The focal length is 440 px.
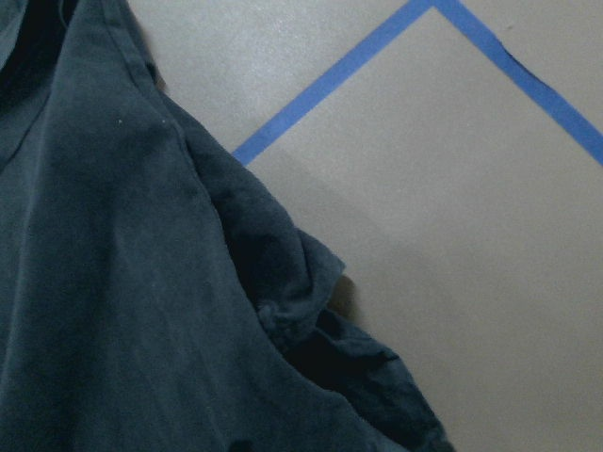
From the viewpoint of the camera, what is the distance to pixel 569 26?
0.642ft

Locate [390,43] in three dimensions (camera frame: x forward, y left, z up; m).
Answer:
(0.209, -0.042, 0.087)

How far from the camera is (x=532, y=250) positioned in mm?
185

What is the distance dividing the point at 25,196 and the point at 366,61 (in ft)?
0.59

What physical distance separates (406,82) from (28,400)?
21.6cm

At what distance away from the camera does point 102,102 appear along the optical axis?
0.633ft

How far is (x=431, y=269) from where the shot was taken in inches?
7.51

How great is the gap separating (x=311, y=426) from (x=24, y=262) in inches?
5.40

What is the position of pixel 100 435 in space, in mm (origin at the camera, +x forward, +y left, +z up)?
(190, 88, -92)

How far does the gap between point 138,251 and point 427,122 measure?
0.468 ft

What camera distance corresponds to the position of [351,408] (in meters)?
0.17

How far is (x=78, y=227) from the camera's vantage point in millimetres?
190

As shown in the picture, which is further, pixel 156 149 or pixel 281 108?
pixel 281 108

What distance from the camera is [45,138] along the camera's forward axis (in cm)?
19.1

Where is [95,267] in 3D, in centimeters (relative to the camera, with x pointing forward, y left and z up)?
(19.2, 9.1, -1.9)

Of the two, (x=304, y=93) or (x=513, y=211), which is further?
(x=304, y=93)

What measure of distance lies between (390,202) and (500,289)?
0.195 ft

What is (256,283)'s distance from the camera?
0.586ft

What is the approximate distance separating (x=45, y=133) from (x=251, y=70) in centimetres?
9.9

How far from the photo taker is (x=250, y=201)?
0.18 meters

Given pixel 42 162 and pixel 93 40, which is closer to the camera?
pixel 42 162
